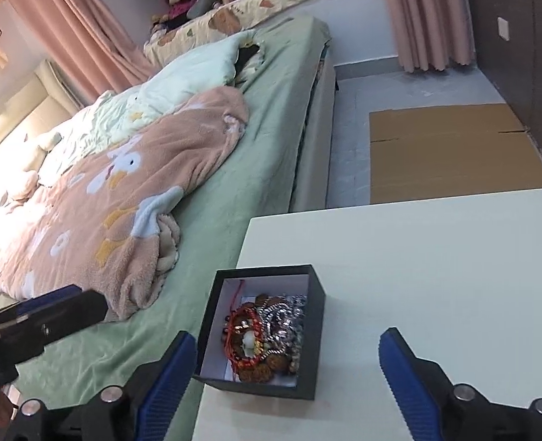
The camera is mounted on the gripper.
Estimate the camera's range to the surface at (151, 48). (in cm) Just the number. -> 173.1
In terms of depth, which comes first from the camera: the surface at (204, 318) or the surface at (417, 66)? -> surface at (204, 318)
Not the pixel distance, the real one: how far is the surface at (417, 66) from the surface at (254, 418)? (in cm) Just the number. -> 171.1
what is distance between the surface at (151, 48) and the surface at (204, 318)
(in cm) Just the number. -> 206.2
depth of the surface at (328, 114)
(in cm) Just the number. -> 113.4
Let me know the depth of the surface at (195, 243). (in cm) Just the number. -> 47.1
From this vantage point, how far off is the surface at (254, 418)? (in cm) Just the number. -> 25.6
